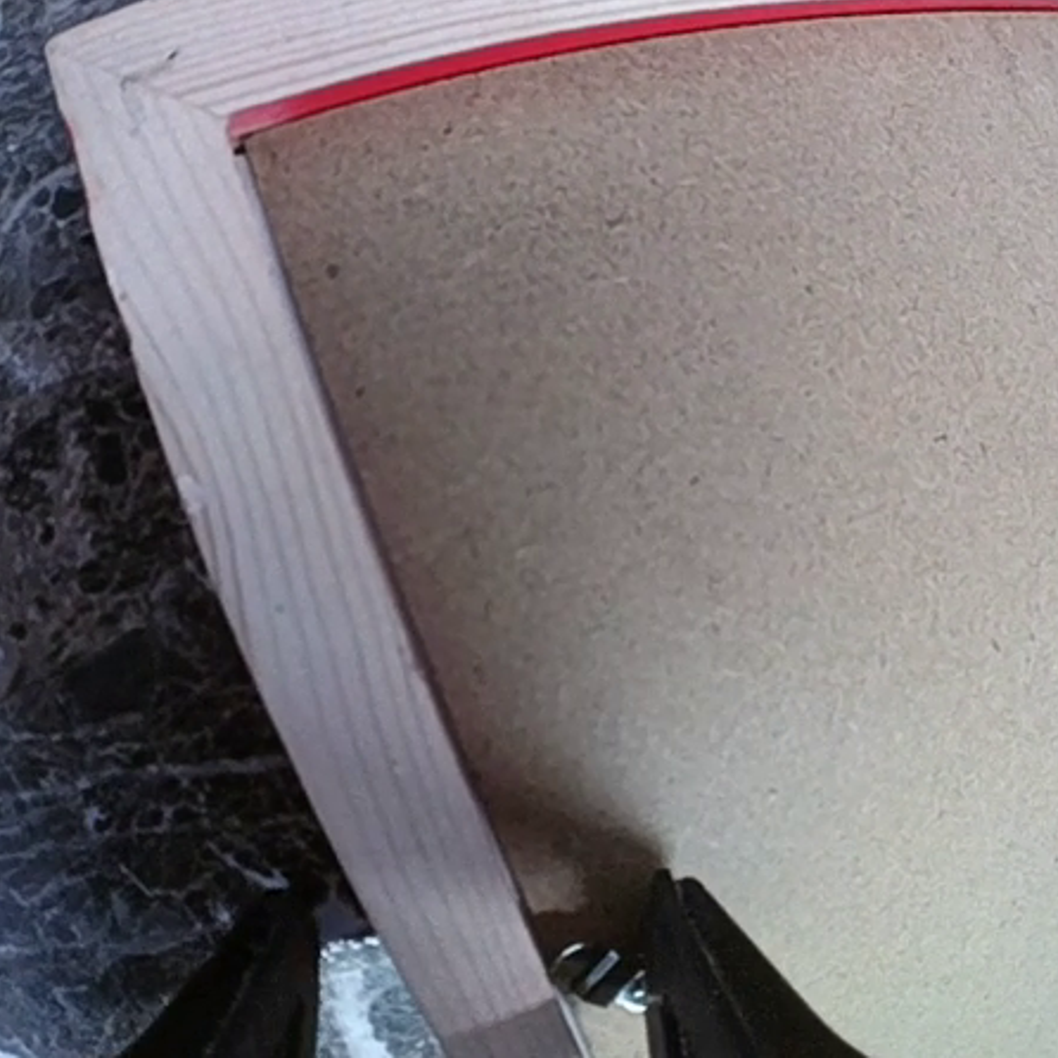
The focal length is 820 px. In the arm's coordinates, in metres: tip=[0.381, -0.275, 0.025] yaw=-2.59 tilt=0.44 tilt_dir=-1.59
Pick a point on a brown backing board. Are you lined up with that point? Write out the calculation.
Brown backing board: pixel (779, 368)
Spot straight below the gripper: (480, 923)
Error right in the image: about 0.042 m
Error up in the image: about 0.068 m
Image right, in the arm's axes = (cos(yaw), sin(yaw)) = (cos(-2.59), sin(-2.59)) = (-0.852, -0.524)
Image up, in the arm's axes = (-sin(yaw), cos(yaw)) = (0.524, -0.852)
Move = error right * image right + error up * image up = 0.042 * (-0.852, -0.524) + 0.068 * (0.524, -0.852) = (0.000, -0.080) m
Goal = tip + move = (0.381, -0.275) + (0.000, -0.080) = (0.381, -0.355) m
Length of the move = sqrt(0.000^2 + (-0.080)^2) = 0.080 m
Lined up (within 0.02 m)? 0.080 >= 0.02, so no
